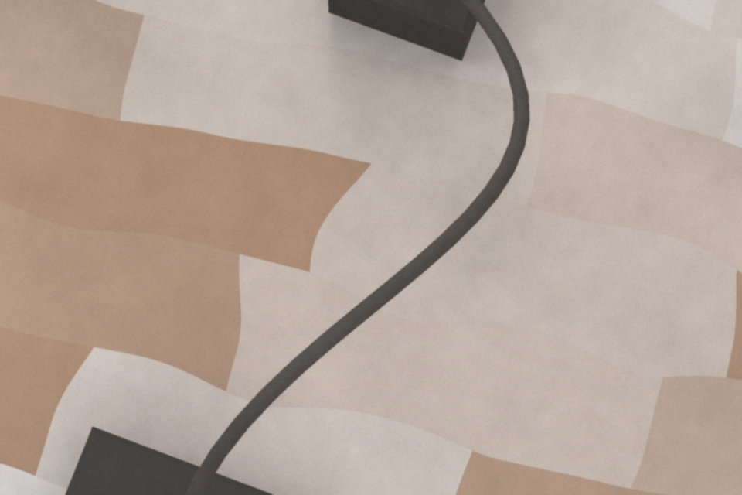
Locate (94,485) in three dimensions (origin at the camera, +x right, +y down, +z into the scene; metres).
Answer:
(-0.105, 0.090, 1.140)

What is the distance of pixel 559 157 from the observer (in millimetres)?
1204

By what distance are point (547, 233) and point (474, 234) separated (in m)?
0.03

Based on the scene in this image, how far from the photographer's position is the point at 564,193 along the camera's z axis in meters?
1.20

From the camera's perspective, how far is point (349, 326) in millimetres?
959

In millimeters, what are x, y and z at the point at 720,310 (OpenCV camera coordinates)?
(138, 25, 1190)

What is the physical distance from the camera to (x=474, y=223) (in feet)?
3.23

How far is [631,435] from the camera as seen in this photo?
1.18 m

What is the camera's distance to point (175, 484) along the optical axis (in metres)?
1.14

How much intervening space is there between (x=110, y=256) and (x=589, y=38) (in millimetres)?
212

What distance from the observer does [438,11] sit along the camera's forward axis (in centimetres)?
117.3

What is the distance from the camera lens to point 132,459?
1143 millimetres

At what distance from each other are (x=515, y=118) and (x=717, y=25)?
7.80 inches

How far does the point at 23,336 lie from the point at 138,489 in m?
0.09

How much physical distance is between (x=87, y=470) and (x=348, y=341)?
118mm

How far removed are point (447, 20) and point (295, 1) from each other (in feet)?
0.25

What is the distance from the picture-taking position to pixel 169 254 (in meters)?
1.19

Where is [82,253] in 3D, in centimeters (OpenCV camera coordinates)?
(-11.5, 0.2, 119.4)
